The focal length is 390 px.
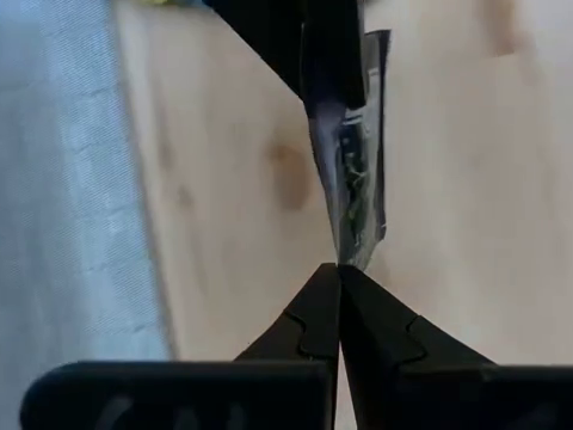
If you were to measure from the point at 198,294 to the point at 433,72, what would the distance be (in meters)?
0.147

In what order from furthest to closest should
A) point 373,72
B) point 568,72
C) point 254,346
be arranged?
point 568,72 → point 373,72 → point 254,346

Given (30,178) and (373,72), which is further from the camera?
(30,178)

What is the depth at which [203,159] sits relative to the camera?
0.179m

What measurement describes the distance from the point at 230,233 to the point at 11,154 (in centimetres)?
10.9

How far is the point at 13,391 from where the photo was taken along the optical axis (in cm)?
18.5

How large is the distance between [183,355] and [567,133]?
20.1 cm

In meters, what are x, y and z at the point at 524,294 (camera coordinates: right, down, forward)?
(0.107, 0.036, 0.166)

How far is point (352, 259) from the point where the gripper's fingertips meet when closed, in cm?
1.0

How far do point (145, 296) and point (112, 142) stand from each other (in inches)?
2.85

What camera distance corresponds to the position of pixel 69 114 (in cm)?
18.4

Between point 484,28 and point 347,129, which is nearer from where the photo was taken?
point 347,129

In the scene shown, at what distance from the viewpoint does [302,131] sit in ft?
0.576

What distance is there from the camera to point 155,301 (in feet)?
0.591

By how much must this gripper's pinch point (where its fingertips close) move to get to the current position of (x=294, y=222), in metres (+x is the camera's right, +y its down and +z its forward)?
(-0.013, -0.016, 0.067)

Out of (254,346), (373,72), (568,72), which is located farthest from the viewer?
(568,72)

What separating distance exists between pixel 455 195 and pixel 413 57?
0.213 ft

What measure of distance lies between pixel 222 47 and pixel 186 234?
3.43 inches

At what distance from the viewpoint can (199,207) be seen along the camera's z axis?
0.179 meters

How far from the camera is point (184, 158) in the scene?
0.180 meters

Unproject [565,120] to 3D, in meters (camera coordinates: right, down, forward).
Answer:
(0.125, -0.043, 0.166)

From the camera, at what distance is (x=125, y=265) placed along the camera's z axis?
18.1cm

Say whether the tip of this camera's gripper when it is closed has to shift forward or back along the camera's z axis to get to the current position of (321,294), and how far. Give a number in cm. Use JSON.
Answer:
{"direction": "back", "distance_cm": 2.5}

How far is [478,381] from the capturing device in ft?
0.119

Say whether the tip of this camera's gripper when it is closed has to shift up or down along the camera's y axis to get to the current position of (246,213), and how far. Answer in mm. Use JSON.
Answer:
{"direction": "up", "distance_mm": 21}

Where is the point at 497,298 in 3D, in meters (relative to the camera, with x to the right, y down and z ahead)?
(0.095, 0.037, 0.167)

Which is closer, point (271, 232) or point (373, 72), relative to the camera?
point (373, 72)
